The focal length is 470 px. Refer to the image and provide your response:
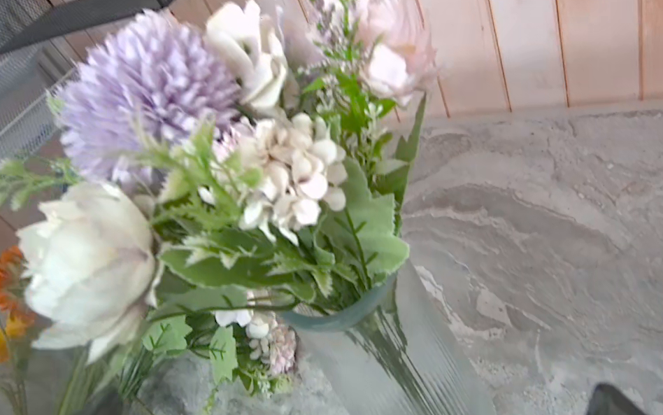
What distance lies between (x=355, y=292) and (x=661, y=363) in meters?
0.25

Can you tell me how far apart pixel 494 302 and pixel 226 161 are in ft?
1.04

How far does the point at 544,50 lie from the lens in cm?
48.2

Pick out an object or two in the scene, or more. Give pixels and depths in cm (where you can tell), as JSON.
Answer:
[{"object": "lilac-and-white bouquet", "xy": [210, 152], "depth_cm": 13.5}, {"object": "clear ribbed glass vase", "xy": [406, 385]}]

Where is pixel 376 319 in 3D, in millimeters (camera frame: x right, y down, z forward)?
(20, 45, 213)

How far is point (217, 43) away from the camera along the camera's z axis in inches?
7.09

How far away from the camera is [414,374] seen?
9.56 inches

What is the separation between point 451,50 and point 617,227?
25.4cm

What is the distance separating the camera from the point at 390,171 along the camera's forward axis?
19.5 cm

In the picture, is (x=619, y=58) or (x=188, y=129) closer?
(x=188, y=129)

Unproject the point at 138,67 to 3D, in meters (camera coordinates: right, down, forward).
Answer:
(-0.066, -0.046, 0.160)

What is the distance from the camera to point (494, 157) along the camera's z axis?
489mm

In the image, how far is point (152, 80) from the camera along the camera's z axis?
15.6cm

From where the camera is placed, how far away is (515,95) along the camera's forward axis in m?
0.54

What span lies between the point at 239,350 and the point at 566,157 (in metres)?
0.35

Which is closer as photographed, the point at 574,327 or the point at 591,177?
the point at 574,327

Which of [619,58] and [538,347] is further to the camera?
[619,58]

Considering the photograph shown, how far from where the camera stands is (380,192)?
189 millimetres
